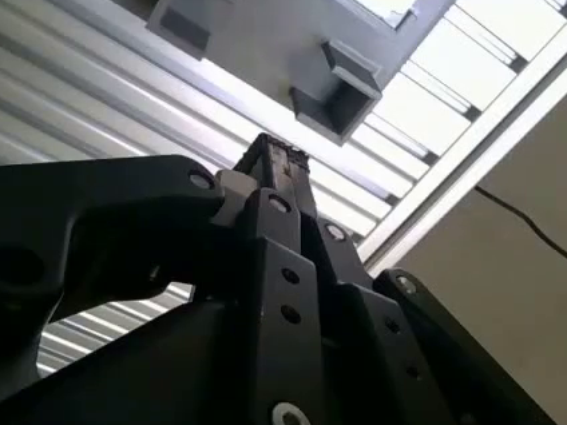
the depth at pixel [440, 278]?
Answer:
150.1 cm
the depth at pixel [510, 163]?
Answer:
125.6 cm
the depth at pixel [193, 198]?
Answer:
10.3 cm
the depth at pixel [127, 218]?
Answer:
9.3 cm
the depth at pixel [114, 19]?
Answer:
29.6 cm
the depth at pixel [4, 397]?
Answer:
6.4 cm
